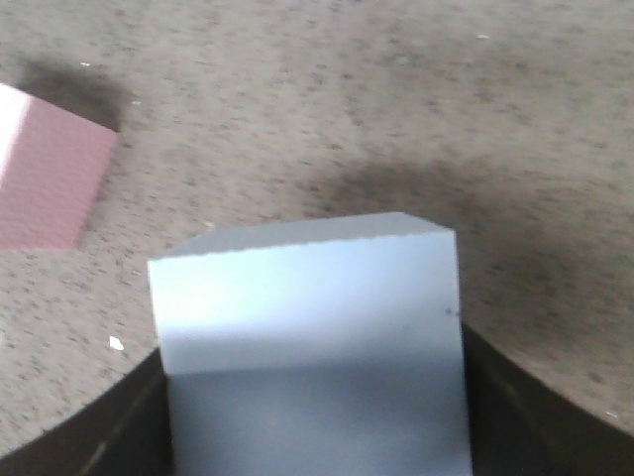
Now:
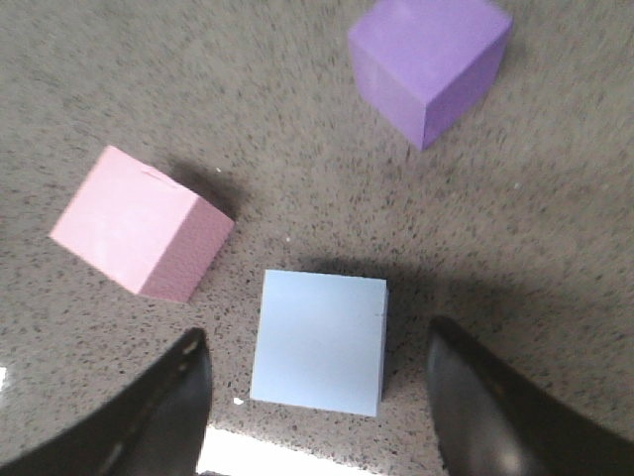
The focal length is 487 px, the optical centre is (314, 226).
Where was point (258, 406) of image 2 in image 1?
hidden
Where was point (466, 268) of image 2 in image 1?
[426, 154]
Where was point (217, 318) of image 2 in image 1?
[119, 263]
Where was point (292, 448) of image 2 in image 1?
hidden
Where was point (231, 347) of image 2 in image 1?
[143, 297]
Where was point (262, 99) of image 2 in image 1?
out of view
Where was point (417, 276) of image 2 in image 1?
[365, 173]
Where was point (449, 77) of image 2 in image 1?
out of view
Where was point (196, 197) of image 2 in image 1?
[29, 101]
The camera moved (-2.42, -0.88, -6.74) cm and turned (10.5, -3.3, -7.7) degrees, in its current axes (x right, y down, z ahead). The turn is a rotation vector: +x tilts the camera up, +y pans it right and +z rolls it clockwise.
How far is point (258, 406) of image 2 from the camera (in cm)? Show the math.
Match in image 1: hidden, so can't triangulate
Depth by eye ≈ 28.2 cm
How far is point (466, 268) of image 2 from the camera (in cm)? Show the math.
Match in image 1: (426, 154)
Lens distortion: small
Without the rotation = (426, 154) rotated by (-10.5, 3.3, 7.7) degrees = (458, 261)
Parallax in x = 458 - 466 = -8 px, too small to triangulate
Depth by eye ≈ 28.2 cm
